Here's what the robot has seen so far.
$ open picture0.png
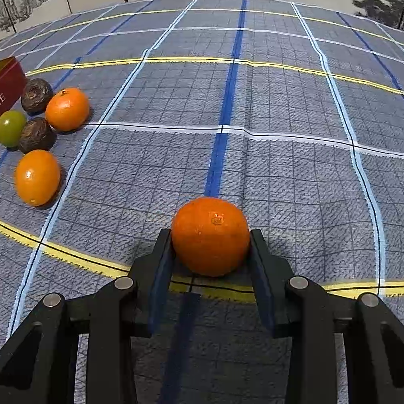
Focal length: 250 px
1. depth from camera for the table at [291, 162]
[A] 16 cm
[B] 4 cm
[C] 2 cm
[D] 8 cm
A
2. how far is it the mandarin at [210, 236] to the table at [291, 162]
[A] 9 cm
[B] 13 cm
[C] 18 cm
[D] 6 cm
A
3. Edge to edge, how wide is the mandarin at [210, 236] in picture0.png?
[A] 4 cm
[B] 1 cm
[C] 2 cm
A
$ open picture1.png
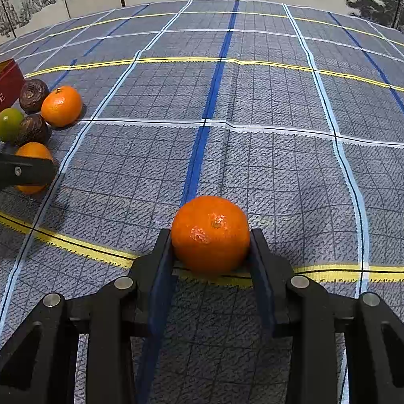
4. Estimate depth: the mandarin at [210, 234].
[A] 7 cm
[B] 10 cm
B
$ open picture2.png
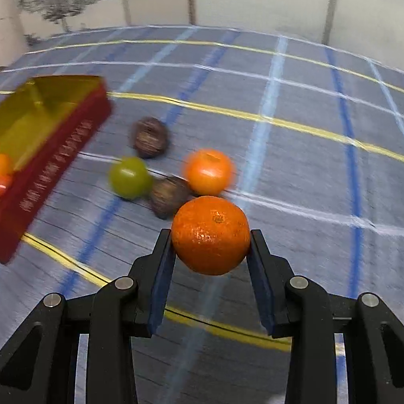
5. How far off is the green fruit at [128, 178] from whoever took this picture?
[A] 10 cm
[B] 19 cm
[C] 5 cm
B
